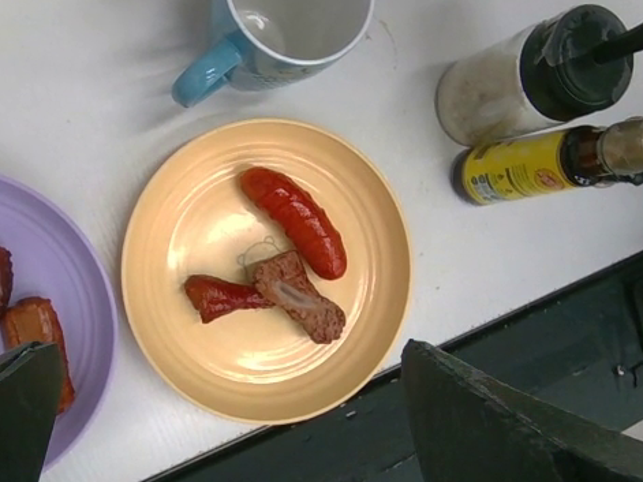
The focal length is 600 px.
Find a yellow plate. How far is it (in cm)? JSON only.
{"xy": [245, 365], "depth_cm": 40.2}
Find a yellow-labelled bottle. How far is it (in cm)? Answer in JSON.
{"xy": [586, 156], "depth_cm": 33.5}
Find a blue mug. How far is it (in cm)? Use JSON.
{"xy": [292, 3], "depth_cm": 36.9}
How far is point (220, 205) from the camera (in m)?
0.397
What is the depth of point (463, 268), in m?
0.453
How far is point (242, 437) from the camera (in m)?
0.423
